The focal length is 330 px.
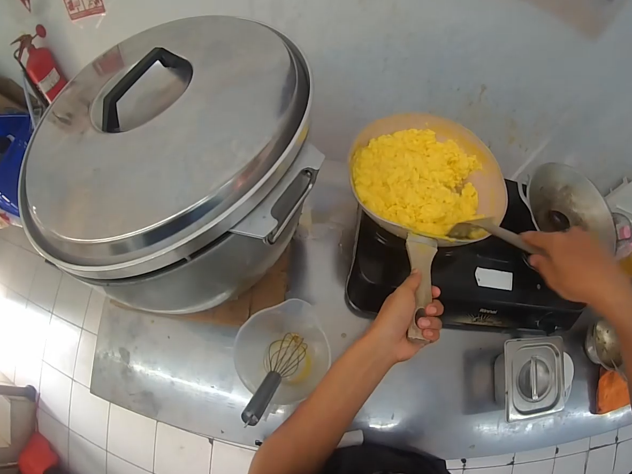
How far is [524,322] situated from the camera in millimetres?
613

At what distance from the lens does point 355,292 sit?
65.0 centimetres

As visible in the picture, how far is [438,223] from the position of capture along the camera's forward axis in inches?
22.21

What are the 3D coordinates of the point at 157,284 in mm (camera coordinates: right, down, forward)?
(-305, 86, 569)

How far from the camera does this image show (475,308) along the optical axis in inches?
24.02

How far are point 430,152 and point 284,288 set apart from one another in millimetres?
426

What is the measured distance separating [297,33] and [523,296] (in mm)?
837

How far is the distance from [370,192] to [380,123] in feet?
0.525

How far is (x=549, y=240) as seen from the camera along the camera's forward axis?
0.308m

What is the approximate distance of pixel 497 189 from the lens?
57.3 cm

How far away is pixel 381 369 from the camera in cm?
36.6

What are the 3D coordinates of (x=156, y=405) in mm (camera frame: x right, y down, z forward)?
(-361, 351, 580)

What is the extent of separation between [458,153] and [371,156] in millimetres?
192

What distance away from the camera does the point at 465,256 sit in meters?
0.622

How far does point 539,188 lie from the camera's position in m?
0.626

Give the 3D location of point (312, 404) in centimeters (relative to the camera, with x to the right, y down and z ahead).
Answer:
(-1.0, 19.4, 34.9)

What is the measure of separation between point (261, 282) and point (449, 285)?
1.316 feet
